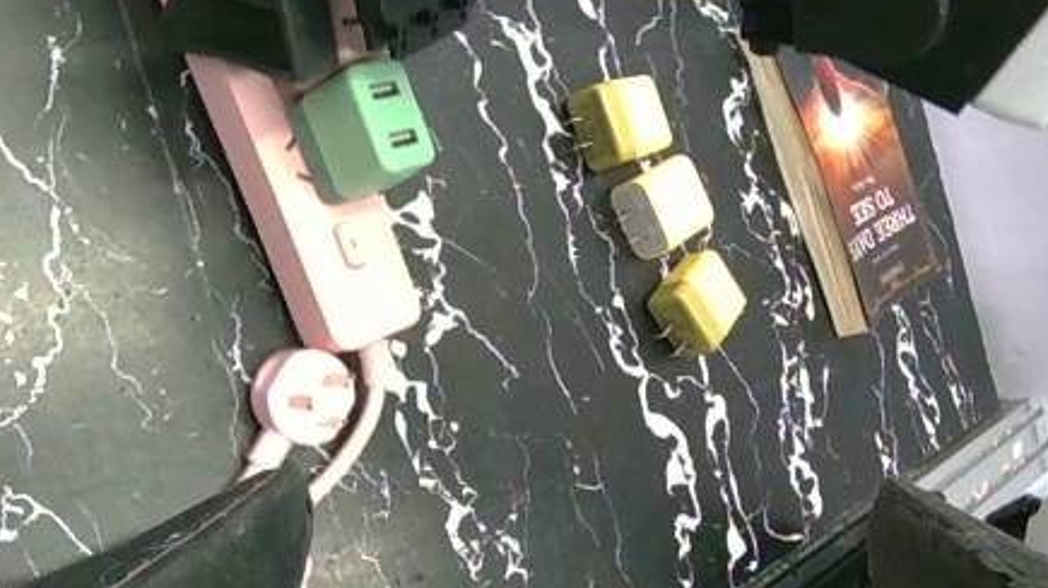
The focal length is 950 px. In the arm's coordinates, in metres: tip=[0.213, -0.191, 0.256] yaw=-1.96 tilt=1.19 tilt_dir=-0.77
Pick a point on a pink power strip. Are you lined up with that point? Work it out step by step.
Pink power strip: pixel (336, 256)
Spot straight below the gripper: (113, 506)
Gap right in the image ~ 0.064 m
Gap up in the image ~ 0.097 m
Image right, in the arm's axes = (cos(yaw), sin(yaw)) = (cos(-1.96), sin(-1.96)) = (-0.379, -0.925)
Image up, in the arm's axes = (-sin(yaw), cos(yaw)) = (0.925, -0.379)
Move = gap right * image right + gap up * image up = 0.064 * (-0.379, -0.925) + 0.097 * (0.925, -0.379) = (0.065, -0.096) m
Target = tip + move = (0.213, -0.191) + (0.065, -0.096) = (0.278, -0.287) m
Distance to move = sqrt(0.065**2 + (-0.096)**2) = 0.116 m
Lined up (within 0.02 m)? 0.116 >= 0.02, so no
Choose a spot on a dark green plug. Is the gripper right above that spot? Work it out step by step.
Dark green plug: pixel (362, 136)
Spot straight below the gripper: (113, 506)
Gap right in the image ~ 0.049 m
Gap up in the image ~ 0.127 m
Image right, in the arm's axes = (cos(yaw), sin(yaw)) = (cos(-1.96), sin(-1.96)) = (-0.379, -0.925)
Image up, in the arm's axes = (-sin(yaw), cos(yaw)) = (0.925, -0.379)
Move = gap right * image right + gap up * image up = 0.049 * (-0.379, -0.925) + 0.127 * (0.925, -0.379) = (0.099, -0.093) m
Target = tip + move = (0.213, -0.191) + (0.099, -0.093) = (0.312, -0.284) m
Distance to move = sqrt(0.099**2 + (-0.093)**2) = 0.136 m
Lined up (within 0.02 m)? 0.136 >= 0.02, so no
